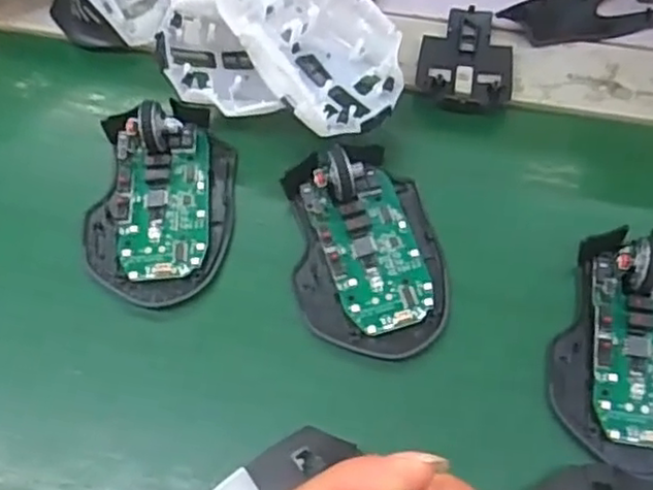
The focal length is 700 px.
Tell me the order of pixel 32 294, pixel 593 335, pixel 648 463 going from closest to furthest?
pixel 648 463
pixel 593 335
pixel 32 294

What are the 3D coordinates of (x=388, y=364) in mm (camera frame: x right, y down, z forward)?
(30, 57, 327)

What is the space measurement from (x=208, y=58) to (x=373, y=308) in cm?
17.2

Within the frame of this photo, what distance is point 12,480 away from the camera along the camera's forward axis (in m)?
0.318

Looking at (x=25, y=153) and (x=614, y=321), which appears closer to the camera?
(x=614, y=321)

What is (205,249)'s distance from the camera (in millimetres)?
355

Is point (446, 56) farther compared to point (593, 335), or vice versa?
point (446, 56)

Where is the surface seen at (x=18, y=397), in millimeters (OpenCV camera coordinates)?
(-146, 73, 336)

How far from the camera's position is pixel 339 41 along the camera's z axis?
1.249 feet

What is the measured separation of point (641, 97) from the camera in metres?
0.386

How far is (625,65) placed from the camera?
397 millimetres

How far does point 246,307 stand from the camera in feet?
1.130

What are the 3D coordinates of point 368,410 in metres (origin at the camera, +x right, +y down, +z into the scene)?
(0.020, 0.077, 0.320)

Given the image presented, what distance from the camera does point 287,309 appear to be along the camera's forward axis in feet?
1.123

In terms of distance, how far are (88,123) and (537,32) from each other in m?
0.263

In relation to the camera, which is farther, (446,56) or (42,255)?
(446,56)

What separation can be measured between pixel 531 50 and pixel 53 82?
1.003 feet

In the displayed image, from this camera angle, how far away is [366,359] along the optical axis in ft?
1.079

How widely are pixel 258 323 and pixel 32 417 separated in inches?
4.48

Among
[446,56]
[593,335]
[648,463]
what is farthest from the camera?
[446,56]

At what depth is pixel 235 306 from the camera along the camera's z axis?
34.5cm

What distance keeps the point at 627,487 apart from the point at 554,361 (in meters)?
0.064

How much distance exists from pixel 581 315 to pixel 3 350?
0.282 meters
